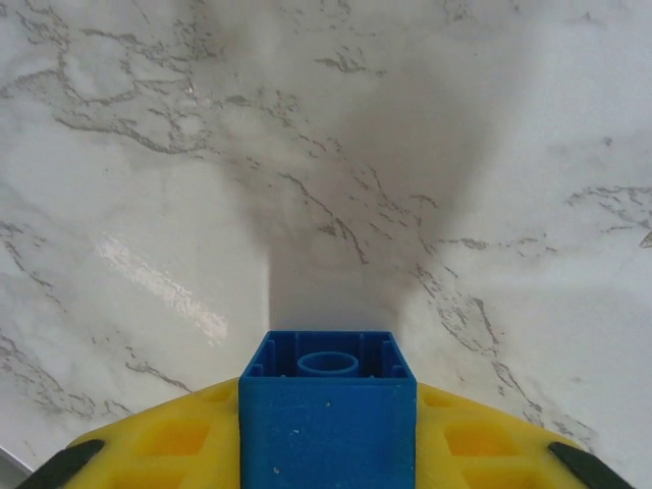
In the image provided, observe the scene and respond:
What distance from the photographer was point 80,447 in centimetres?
6.2

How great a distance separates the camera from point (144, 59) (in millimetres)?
102

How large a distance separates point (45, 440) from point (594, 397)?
0.479ft

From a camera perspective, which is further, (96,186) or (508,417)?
(96,186)

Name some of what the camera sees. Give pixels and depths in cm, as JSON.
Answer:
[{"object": "blue lego", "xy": [327, 418], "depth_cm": 6.9}]

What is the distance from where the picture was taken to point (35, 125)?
10.4cm

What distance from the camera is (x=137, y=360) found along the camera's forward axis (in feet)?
0.348

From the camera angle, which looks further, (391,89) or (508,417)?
(391,89)

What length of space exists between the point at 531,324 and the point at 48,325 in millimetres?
127

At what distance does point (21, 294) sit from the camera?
0.107 m

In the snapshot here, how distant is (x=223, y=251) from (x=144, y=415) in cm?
4.3

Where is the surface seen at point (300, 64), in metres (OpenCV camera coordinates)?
(-0.006, -0.046, 0.100)

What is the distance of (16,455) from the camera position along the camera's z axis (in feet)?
0.358

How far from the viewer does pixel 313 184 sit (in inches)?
4.00

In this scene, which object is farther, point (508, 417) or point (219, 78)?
point (219, 78)

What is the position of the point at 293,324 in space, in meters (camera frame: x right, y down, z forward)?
(-0.008, 0.020, 0.104)

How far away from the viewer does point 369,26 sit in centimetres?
9.9
